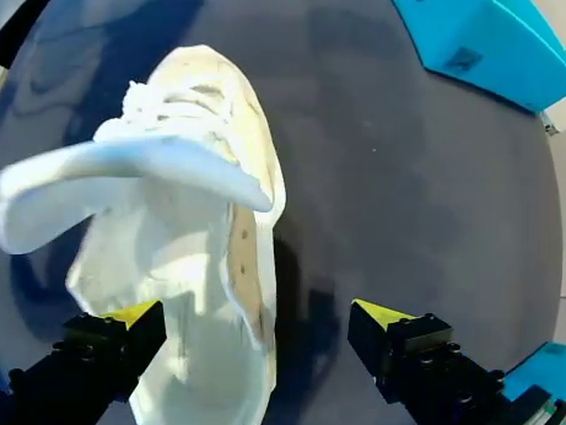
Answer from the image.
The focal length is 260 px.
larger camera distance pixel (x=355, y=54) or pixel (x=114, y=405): pixel (x=355, y=54)
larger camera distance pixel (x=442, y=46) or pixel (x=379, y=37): pixel (x=379, y=37)
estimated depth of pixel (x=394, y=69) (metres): 0.241
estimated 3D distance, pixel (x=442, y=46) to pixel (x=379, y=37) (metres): 0.080
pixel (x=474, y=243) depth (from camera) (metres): 0.222
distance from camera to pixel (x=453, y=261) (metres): 0.217
